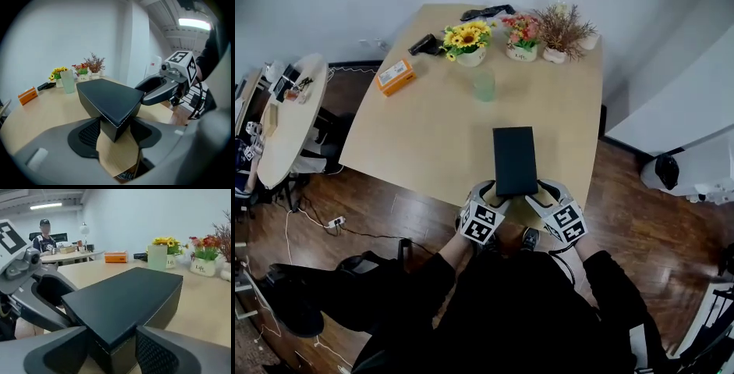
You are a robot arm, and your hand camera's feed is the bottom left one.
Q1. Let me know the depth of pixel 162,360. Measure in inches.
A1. 2.4 inches

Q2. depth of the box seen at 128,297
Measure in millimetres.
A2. 156 millimetres

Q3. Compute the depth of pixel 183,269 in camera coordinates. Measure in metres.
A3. 0.526 metres

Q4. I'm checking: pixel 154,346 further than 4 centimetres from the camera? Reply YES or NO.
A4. YES

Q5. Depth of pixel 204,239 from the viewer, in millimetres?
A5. 383 millimetres

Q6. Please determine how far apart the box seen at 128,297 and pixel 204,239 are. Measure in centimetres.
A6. 48.1 centimetres

